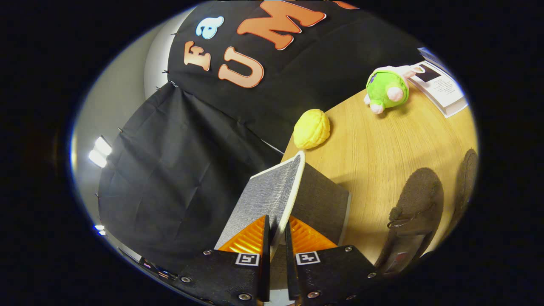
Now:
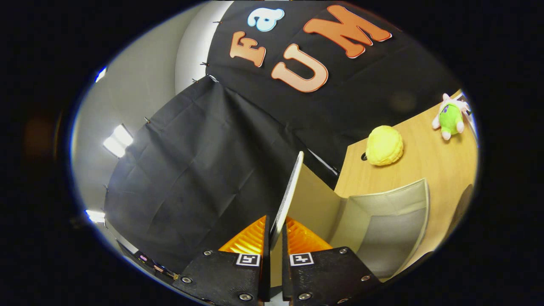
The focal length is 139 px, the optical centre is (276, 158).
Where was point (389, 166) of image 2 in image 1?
[317, 148]
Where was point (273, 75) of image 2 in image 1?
[220, 76]
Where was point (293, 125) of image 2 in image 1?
[244, 119]
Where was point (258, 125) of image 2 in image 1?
[212, 122]
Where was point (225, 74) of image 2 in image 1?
[183, 79]
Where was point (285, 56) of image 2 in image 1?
[225, 58]
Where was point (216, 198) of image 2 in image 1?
[182, 192]
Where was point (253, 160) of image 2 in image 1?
[208, 155]
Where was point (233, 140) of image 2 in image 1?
[190, 138]
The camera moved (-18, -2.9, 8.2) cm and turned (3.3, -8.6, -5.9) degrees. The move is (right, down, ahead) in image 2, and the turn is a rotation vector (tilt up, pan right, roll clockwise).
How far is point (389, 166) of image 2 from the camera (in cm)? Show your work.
Match in image 1: (317, 148)
Lens distortion: too large to triangulate
Depth ~ 38.3 cm
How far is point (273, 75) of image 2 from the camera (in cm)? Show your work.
Match in image 1: (220, 76)
Lens distortion: too large to triangulate
Depth ~ 71.8 cm
